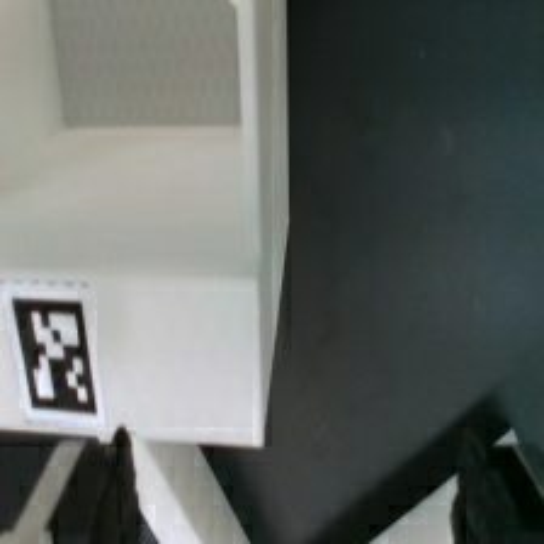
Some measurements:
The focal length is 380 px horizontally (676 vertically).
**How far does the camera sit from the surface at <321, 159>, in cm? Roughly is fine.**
18 centimetres.

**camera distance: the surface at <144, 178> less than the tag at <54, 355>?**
No.

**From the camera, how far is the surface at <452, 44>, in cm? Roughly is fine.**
17 centimetres.

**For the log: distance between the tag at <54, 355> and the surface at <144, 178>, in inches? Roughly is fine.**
2 inches.

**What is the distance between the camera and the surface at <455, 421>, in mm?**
209 millimetres.

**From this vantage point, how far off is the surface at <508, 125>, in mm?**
172 millimetres.

